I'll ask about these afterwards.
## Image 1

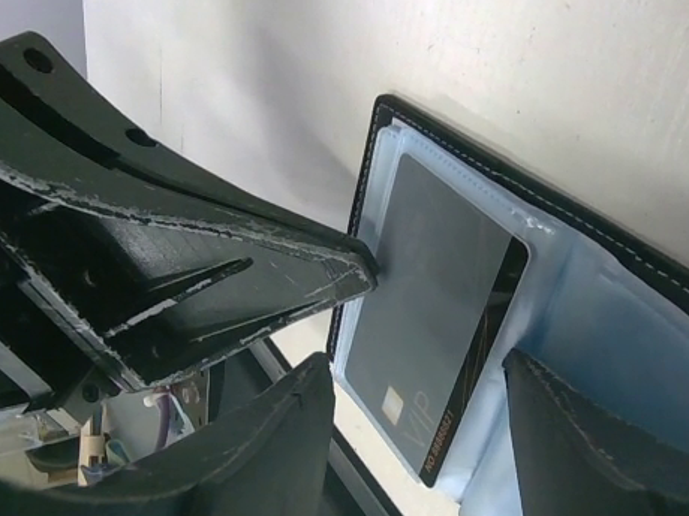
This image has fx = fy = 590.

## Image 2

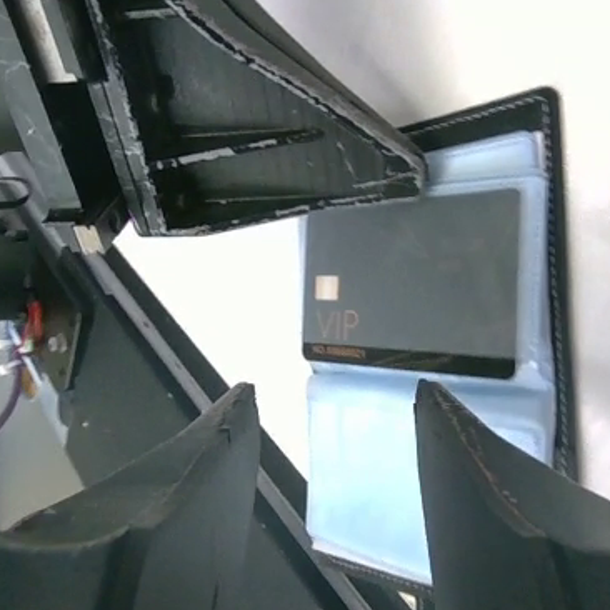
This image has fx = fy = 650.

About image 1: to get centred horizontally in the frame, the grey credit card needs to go left.
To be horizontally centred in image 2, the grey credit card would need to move left.
